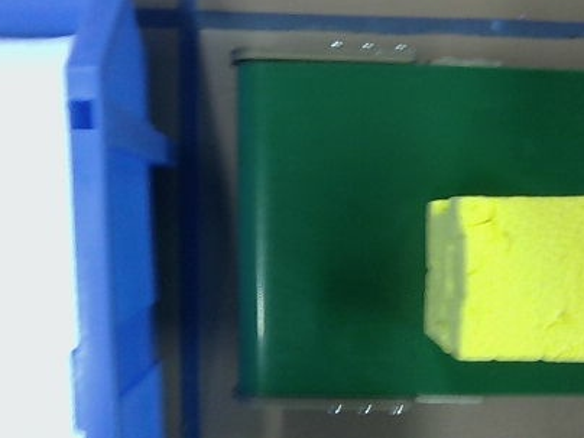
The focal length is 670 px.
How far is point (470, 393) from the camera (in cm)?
29.8
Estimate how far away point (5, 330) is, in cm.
32.5
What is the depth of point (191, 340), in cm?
36.4
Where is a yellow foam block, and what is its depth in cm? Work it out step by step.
Location: (521, 266)
Edges: (521, 197), (521, 360)
Span in the image = 360 - 197 = 163 px
Real span ≈ 6.2 cm
Distance = focal length · real span / span in the image = 670 · 6.2 / 163 = 25.5 cm
